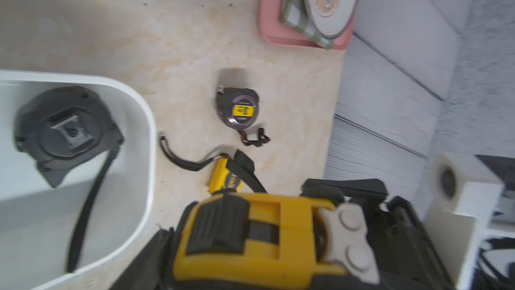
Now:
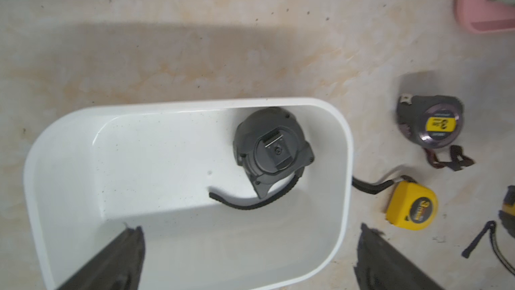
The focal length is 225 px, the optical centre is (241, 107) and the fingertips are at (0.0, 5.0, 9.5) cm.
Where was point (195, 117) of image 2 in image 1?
out of view
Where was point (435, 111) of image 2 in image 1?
[239, 100]
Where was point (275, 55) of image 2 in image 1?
[80, 29]
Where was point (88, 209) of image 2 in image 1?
out of view
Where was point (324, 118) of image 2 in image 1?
[129, 99]
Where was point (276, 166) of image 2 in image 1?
[72, 149]
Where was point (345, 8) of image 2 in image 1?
out of view
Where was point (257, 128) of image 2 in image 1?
[42, 107]
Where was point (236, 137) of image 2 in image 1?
[16, 118]
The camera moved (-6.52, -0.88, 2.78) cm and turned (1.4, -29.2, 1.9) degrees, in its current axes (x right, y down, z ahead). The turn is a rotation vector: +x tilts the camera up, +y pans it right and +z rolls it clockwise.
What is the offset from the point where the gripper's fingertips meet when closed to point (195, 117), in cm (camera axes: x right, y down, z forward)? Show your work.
Match in image 1: out of view, so can't triangulate
Depth by eye ≈ 22.2 cm
Right of the camera = (x - centre x) × depth / focal length = (195 - 241) × 22.2 / 225 = -4.5 cm
Down from the camera = (y - centre y) × depth / focal length = (117 - 107) × 22.2 / 225 = 1.0 cm
From the fingertips = (right, down, depth) - fingertips = (-4.5, 1.0, 22.2) - (0.0, 5.0, 9.5) = (-4.5, -4.0, 12.7) cm
Is that point where the fingertips would close? no
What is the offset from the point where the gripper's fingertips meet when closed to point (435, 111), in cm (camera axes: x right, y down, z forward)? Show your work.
Match in image 1: (239, 100)
Lens distortion: small
With the camera's turn undone = (239, 100) rotated by (-1.4, 29.2, -1.9) degrees = (364, 103)
Disparity in x = 364 - 435 = -71 px
Pixels from centre = 364 - 241 = 123 px
Depth = (focal length × move right - pixels from centre × move ahead) / disparity = (225 × (-6.52) - 123 × 2.78) / (-71) = (-1467 - 341.94) / (-71) = -1808.94 / (-71) = 25.5 cm
Right of the camera ≈ 22.0 cm
Down from the camera ≈ 0.3 cm
From the fingertips = (right, down, depth) - fingertips = (22.0, 0.3, 25.5) - (0.0, 5.0, 9.5) = (22.0, -4.7, 16.0) cm
Is that point where the fingertips would close? no
